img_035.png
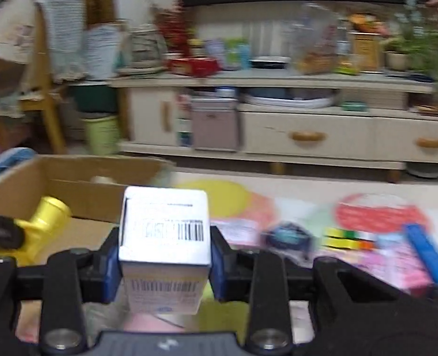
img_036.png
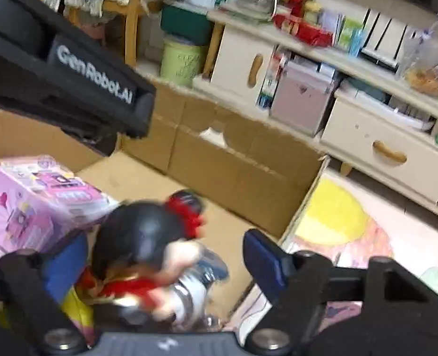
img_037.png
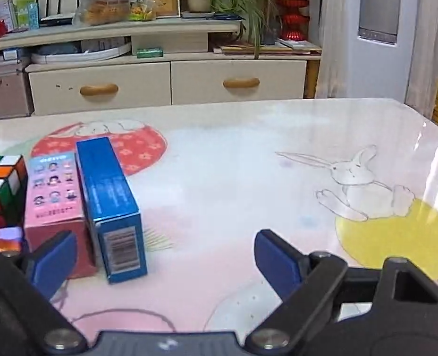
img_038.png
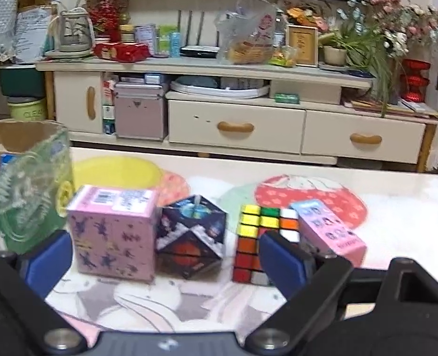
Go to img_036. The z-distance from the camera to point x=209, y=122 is 31 cm.
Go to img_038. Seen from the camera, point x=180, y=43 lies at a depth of 149 cm.
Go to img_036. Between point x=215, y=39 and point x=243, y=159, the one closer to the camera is point x=243, y=159.
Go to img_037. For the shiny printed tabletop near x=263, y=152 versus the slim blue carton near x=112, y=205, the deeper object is the shiny printed tabletop.
